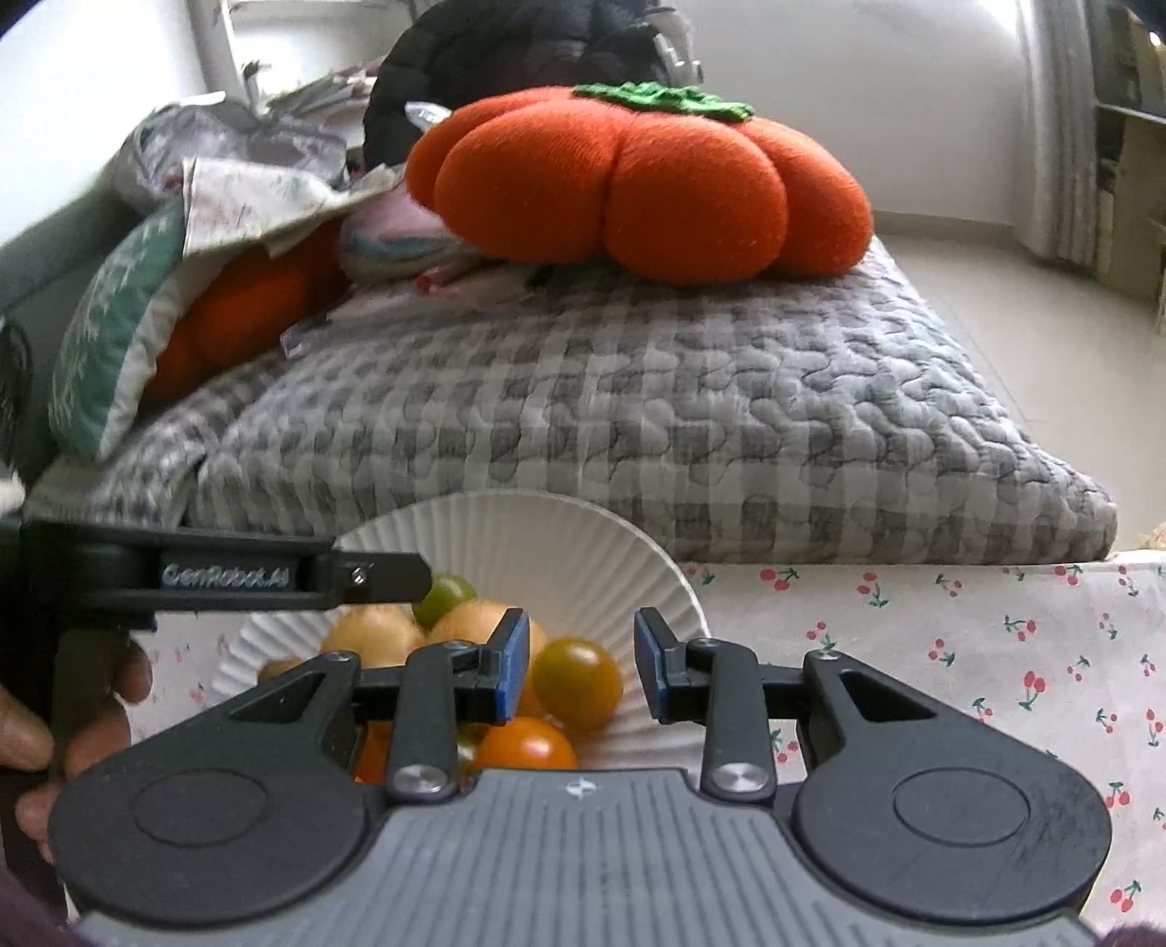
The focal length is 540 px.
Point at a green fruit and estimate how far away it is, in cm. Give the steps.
Location: (451, 590)
Edges: (413, 614), (465, 579)
Size in the image = √((465 − 413)² + (614 − 579)²) = 63 px
True size ≈ 2.6 cm
Distance = focal length × true size / size in the image = 540 × 2.6 / 63 = 22.3 cm
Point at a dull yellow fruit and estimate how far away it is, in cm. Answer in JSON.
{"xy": [382, 632], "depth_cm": 19.5}
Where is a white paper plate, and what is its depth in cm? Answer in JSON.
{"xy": [565, 560], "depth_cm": 22.3}
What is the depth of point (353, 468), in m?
0.291
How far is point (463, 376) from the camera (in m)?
0.302
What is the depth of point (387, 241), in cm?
46.2
